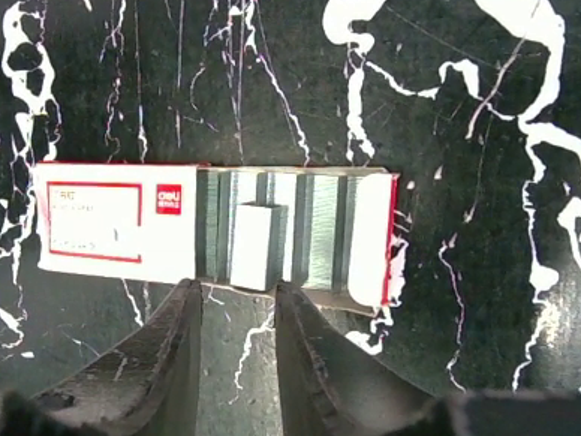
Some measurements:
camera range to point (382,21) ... 17 cm
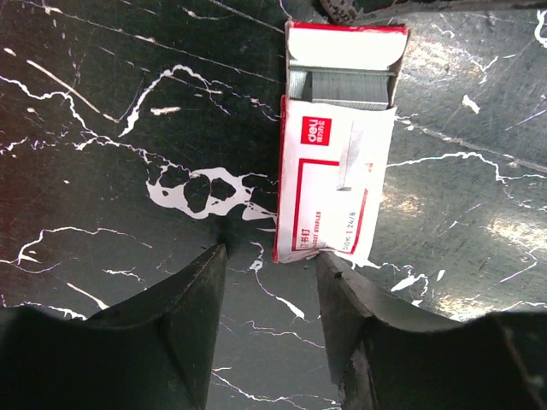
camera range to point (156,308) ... 8 cm
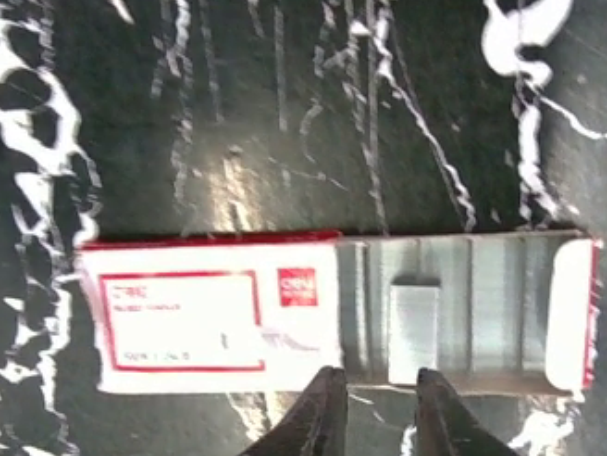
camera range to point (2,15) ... 20 cm
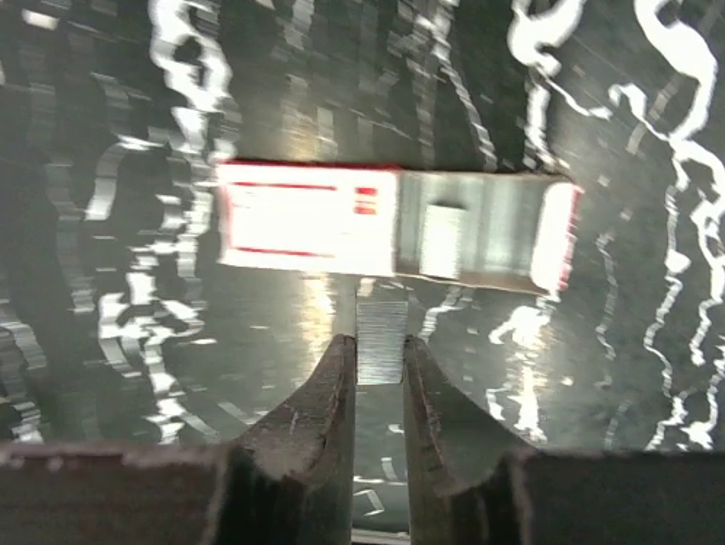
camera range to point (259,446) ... 8 cm
